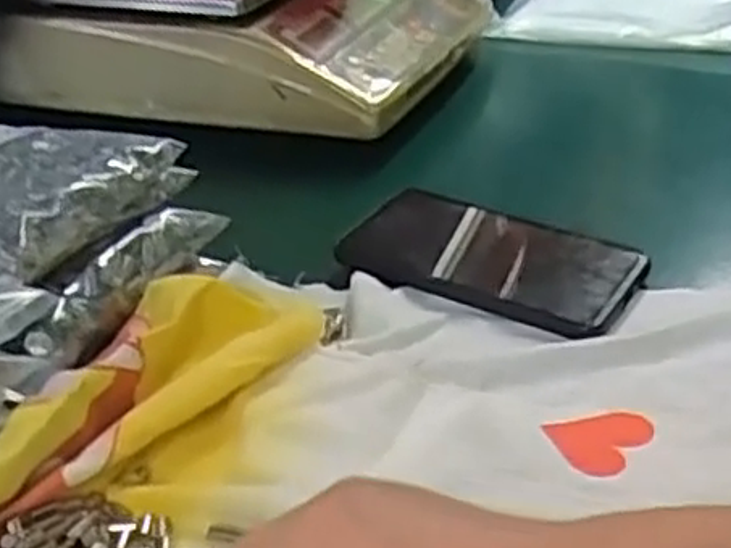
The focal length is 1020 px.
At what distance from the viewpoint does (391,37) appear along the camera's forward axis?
76.1cm

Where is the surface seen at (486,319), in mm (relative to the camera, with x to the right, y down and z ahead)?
(63, 24, 523)

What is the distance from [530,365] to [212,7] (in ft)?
1.18

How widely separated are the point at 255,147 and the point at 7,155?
10.00 inches

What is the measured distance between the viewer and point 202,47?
71.6 centimetres

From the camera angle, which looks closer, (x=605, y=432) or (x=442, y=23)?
(x=605, y=432)

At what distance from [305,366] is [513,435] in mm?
105

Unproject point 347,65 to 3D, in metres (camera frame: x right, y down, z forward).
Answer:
(-0.012, -0.147, 0.726)

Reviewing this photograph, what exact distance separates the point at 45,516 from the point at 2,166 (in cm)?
16.8

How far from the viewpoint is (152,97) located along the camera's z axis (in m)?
0.75

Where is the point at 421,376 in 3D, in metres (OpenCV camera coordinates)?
(0.027, 0.048, 0.480)

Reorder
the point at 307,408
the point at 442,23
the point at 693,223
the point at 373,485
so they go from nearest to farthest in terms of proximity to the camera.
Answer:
the point at 373,485 < the point at 307,408 < the point at 693,223 < the point at 442,23

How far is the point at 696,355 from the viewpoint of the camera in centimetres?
47.4

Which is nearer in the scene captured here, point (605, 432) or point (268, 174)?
point (605, 432)

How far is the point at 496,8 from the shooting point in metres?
0.99

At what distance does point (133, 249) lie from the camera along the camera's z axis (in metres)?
0.52

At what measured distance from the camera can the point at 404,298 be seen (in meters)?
0.54

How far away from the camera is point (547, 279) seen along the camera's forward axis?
0.53 metres

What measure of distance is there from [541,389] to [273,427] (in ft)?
0.40

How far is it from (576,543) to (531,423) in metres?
0.17

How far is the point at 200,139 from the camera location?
74.7 centimetres

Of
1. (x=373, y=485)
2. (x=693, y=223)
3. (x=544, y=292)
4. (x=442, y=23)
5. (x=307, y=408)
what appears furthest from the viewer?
(x=442, y=23)

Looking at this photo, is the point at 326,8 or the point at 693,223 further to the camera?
the point at 326,8
